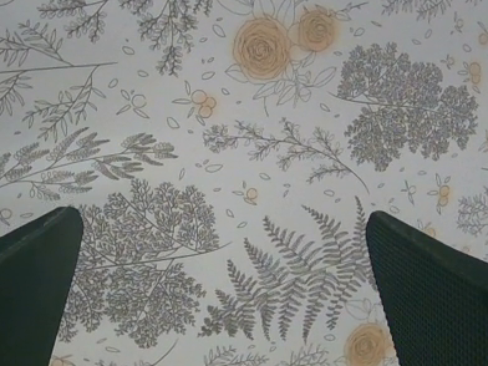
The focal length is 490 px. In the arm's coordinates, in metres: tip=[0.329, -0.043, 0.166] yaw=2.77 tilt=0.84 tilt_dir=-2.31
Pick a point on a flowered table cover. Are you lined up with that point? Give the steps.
Flowered table cover: at (227, 56)
Spot straight below the gripper: (127, 165)
Error right in the image ≈ 0.061 m
Error up in the image ≈ 0.064 m
Image right, in the arm's axes = (cos(yaw), sin(yaw)) = (cos(2.77), sin(2.77)) = (-0.932, 0.363)
Image up, in the arm's axes = (-sin(yaw), cos(yaw)) = (-0.363, -0.932)
Move = error right · image right + error up · image up = 0.061 · (-0.932, 0.363) + 0.064 · (-0.363, -0.932) = (-0.080, -0.038) m
Goal = tip + move = (0.329, -0.043) + (-0.080, -0.038) = (0.249, -0.081) m
Distance to move = √((-0.080)² + (-0.038)²) = 0.089 m
Lined up (within 0.02 m)? 0.089 ≥ 0.02, so no
